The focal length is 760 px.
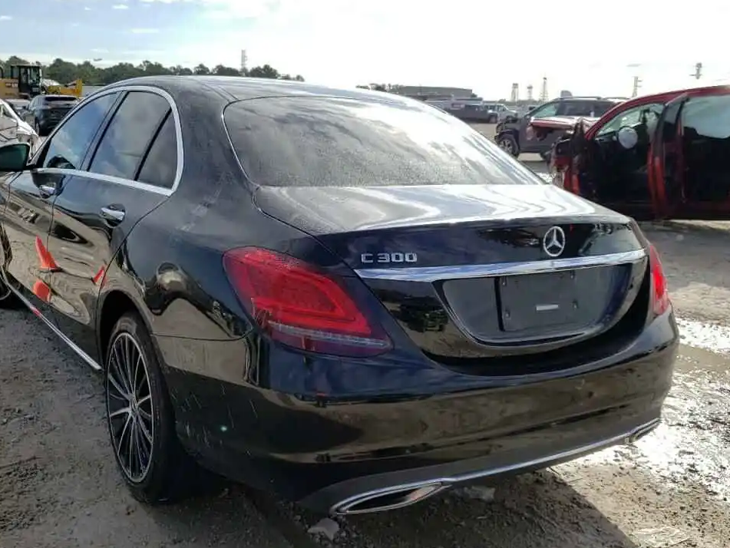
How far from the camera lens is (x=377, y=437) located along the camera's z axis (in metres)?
2.20

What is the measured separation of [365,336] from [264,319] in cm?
30

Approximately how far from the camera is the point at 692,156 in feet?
28.8

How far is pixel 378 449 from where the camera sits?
2216 mm

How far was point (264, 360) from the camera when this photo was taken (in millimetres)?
2234

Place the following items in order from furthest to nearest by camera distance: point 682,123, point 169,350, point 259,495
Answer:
point 682,123 → point 259,495 → point 169,350

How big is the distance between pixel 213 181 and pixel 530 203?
44.6 inches

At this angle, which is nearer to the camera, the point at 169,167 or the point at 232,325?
the point at 232,325

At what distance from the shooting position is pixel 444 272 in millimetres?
2257

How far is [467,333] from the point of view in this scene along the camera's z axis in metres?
2.29

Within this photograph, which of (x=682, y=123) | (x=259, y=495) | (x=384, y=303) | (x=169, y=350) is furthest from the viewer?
(x=682, y=123)

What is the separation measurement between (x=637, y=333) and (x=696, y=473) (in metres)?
1.12

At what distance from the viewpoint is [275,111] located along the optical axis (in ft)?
10.4

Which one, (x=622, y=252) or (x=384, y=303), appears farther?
(x=622, y=252)

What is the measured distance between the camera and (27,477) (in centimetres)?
324

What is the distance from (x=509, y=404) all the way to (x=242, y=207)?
1069mm

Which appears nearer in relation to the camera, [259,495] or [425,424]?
[425,424]

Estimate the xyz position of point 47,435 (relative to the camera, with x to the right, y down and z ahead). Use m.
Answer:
(-1.55, 0.79, 3.65)

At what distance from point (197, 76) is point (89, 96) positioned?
94 cm

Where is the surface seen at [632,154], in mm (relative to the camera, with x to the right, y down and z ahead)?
(3224, -1442, 9346)

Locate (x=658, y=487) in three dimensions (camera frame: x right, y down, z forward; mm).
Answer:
(1246, 910, 3277)

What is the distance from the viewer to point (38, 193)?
13.8 ft

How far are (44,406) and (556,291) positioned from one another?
2.85 meters
